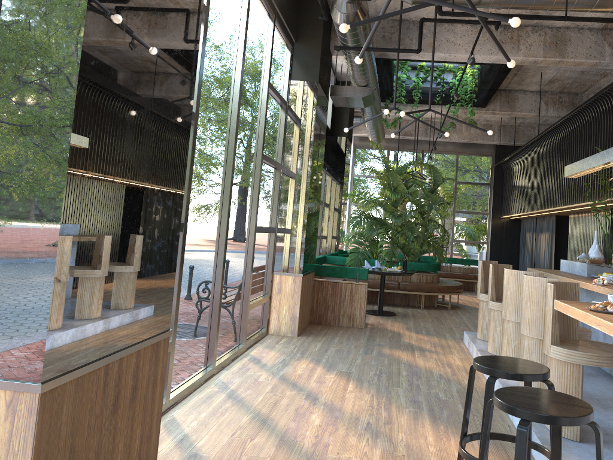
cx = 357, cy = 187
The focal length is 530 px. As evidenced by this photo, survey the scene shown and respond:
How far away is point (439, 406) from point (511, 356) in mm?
1069

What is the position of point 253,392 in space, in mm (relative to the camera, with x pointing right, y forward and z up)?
(-844, 4342, -1675)

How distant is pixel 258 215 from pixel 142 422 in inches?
143

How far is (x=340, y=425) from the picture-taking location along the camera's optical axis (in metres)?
3.76

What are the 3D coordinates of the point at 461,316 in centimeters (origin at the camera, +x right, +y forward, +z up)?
(187, 948, -230)

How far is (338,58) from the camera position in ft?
31.4

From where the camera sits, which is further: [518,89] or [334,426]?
[518,89]

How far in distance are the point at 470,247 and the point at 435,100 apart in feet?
18.6

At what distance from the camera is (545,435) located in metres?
3.45

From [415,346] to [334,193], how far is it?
475 cm

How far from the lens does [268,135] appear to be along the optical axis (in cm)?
631

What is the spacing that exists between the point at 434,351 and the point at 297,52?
4.17 metres

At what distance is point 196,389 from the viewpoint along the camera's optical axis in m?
4.32

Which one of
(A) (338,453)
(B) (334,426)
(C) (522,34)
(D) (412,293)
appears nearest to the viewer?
(A) (338,453)

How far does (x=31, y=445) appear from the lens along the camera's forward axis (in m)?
1.79

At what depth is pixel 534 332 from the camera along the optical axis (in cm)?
422

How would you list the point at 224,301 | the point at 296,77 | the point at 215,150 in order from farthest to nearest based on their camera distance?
1. the point at 296,77
2. the point at 224,301
3. the point at 215,150

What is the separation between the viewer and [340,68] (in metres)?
10.2

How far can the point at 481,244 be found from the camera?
14676 mm

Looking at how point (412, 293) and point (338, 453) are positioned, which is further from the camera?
point (412, 293)

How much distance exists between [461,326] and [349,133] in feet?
15.8

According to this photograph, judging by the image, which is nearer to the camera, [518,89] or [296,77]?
[296,77]

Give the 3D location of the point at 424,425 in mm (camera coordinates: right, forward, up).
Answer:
(496, 3881, -1738)
